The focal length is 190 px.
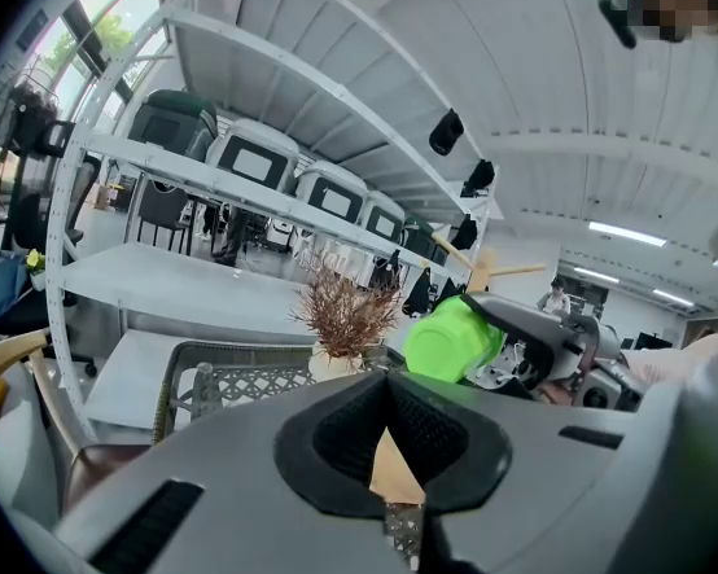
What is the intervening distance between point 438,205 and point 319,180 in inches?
32.83

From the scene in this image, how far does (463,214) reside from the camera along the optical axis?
3.567ft

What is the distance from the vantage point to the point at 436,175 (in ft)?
2.691

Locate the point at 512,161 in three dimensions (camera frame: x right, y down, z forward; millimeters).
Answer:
(1962, -1642, 1796)

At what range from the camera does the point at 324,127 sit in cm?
74.6

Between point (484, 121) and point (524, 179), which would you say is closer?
point (484, 121)

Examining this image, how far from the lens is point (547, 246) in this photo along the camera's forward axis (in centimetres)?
295.6

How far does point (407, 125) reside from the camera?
98.9 centimetres

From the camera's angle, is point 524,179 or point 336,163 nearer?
point 336,163

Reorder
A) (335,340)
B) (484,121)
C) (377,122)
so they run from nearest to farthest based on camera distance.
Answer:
(335,340)
(377,122)
(484,121)

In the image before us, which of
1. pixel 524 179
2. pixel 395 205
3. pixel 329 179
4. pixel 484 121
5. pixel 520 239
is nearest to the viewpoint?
pixel 329 179

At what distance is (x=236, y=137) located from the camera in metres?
0.508

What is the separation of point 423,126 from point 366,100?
0.385 meters

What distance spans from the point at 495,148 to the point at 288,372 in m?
2.779

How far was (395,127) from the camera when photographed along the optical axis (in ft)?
3.472

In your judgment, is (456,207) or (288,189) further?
(456,207)

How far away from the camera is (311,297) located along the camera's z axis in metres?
0.339

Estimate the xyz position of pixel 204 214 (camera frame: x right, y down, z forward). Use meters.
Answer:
(-3.026, -1.352, 3.177)

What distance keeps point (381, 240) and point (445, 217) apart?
0.844 meters

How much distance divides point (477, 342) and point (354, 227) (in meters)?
0.627

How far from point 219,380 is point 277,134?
0.774 meters

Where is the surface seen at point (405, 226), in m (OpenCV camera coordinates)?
(0.257, -0.346, 1.053)

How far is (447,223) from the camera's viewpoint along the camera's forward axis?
1429mm
